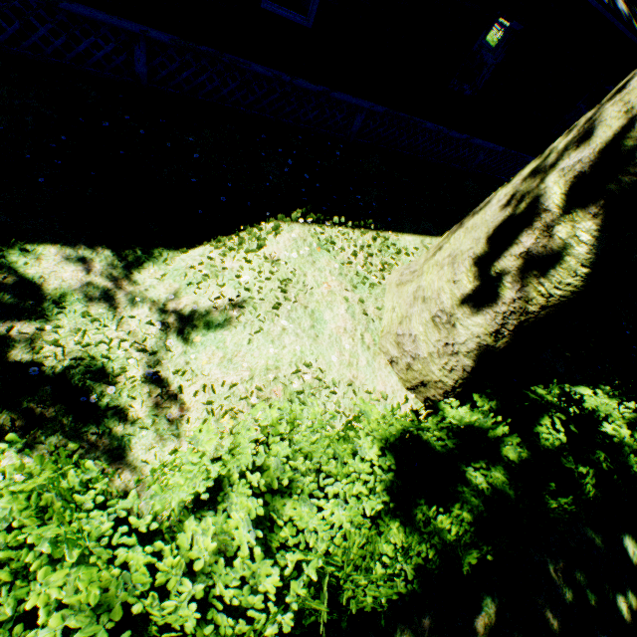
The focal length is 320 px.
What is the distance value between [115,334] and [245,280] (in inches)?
65.0

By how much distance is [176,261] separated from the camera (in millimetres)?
4574

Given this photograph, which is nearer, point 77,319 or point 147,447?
point 147,447

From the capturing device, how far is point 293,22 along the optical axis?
6195 millimetres

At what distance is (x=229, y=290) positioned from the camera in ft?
13.9

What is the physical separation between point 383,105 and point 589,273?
7191 millimetres

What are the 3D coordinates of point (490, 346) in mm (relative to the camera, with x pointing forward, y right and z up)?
(3760, 2027, -335)

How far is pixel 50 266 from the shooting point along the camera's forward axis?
12.7ft

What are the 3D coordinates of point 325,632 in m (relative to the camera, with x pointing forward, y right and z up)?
(3.01, 0.07, -2.97)

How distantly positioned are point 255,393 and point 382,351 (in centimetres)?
194

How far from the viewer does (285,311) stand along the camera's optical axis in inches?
169

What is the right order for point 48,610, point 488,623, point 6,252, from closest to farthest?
point 48,610 → point 488,623 → point 6,252

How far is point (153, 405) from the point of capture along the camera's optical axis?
351 centimetres

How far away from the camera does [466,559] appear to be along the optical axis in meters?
2.21

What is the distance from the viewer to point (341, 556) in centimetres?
188

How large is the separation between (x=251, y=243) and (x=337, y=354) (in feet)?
6.83

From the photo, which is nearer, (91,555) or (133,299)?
(91,555)

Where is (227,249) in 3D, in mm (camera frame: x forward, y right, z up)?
(4641, -1327, 1008)

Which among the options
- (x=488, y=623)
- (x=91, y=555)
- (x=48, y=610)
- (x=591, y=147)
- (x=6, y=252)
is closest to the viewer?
(x=48, y=610)

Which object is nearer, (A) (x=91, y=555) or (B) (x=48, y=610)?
(B) (x=48, y=610)

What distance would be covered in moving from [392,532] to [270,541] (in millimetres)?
815

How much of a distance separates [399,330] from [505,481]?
2193mm

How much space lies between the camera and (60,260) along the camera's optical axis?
3.96 meters
